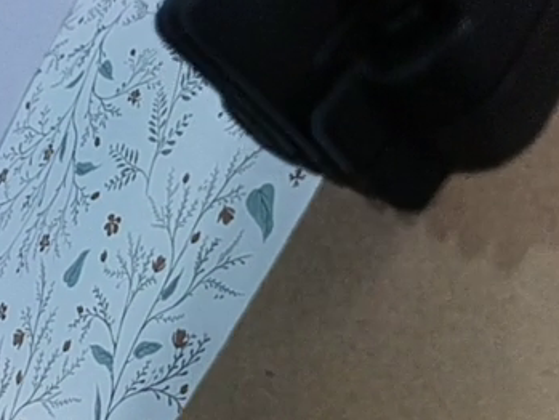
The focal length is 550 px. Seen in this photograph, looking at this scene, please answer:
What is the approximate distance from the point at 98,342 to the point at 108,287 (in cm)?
3.8

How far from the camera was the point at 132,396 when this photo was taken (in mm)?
312

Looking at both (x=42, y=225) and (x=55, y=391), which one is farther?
(x=42, y=225)

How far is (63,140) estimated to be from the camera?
0.447 m

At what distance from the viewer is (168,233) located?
343 millimetres

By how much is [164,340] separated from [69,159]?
199 mm

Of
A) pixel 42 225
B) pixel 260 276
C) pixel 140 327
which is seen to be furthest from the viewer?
pixel 42 225

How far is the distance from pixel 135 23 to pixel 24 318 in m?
0.270

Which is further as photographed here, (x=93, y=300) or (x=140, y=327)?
(x=93, y=300)

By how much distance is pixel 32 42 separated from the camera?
0.513m

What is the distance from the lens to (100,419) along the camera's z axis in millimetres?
319

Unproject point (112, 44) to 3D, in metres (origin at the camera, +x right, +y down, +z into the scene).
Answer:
(-0.147, -0.151, 0.461)

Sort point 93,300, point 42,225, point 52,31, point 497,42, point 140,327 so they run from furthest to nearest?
point 52,31 → point 42,225 → point 93,300 → point 140,327 → point 497,42

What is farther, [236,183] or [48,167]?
[48,167]

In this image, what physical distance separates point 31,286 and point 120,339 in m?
0.120

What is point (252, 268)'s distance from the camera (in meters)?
0.301

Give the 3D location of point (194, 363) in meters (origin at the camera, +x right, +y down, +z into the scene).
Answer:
(-0.047, 0.087, 0.298)

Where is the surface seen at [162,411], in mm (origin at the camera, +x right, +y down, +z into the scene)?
(-66, 117, 298)

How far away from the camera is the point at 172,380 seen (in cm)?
30.2

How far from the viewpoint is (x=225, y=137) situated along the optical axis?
34.6cm

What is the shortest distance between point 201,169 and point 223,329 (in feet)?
0.355

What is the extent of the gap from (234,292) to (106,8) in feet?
1.118

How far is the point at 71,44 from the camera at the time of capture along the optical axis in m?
0.504
